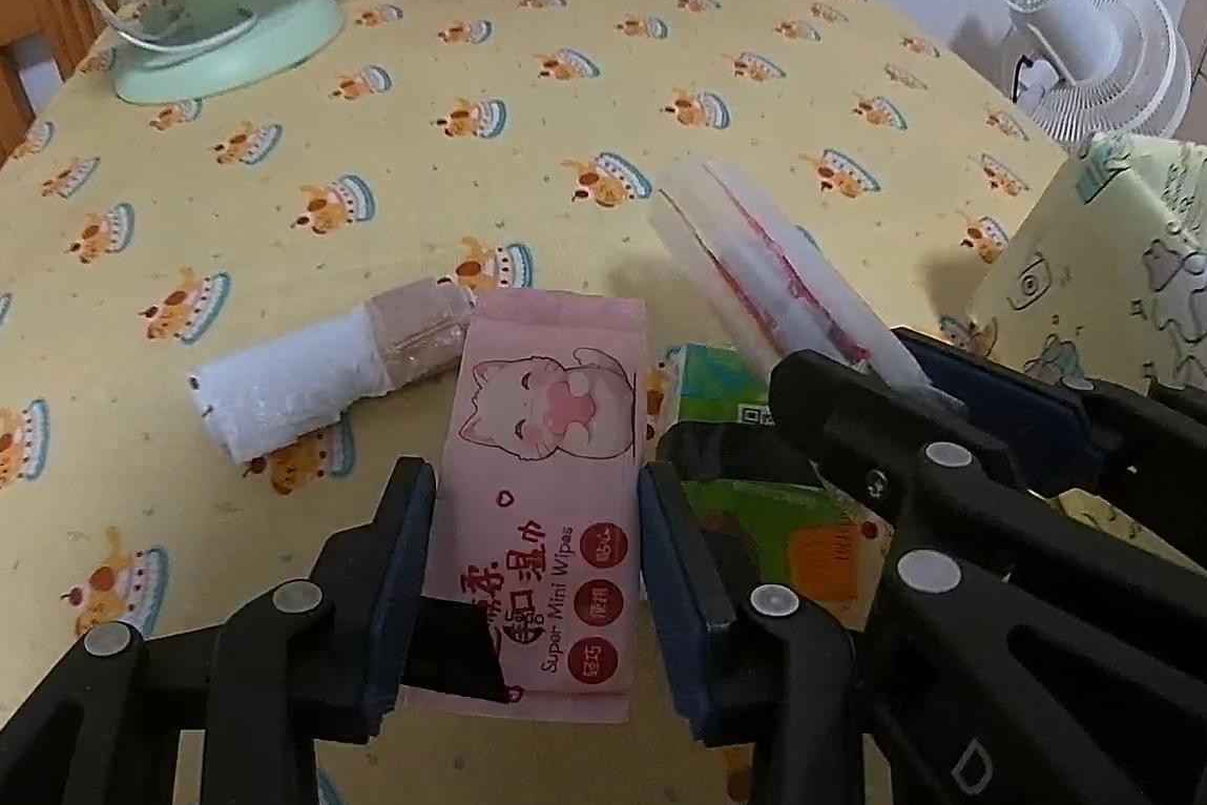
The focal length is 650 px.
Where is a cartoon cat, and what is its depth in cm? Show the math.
Position in the image: (535, 407)
Edges: (472, 405), (633, 402)
Span in pixels = sqrt((633 - 472)^2 + (405 - 402)^2) = 161 px
Physical span ≈ 3.2 cm
Depth = focal length * physical span / span in pixels = 650 * 3.2 / 161 = 12.9 cm
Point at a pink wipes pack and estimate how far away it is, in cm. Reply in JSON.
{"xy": [535, 516], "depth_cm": 11.4}
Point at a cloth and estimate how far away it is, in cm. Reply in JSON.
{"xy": [477, 136], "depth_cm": 30.1}
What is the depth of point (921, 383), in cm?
10.9
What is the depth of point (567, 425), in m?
0.125
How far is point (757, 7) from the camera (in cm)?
44.0
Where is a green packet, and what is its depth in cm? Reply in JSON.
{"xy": [810, 539], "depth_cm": 13.8}
